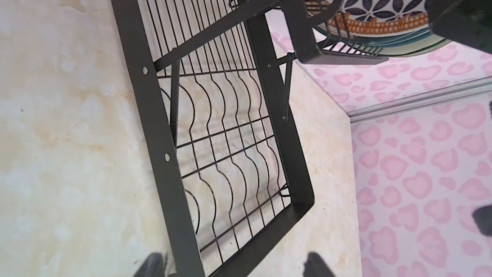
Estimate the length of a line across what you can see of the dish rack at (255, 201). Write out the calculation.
Physical span ≈ 25.2 cm
Edge pixels: (135, 98), (360, 45)
Apparent span = √((360 − 135)² + (98 − 45)²) = 231 px
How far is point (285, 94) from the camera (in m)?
0.521
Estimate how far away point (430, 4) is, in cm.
14.9
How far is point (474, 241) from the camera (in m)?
0.677
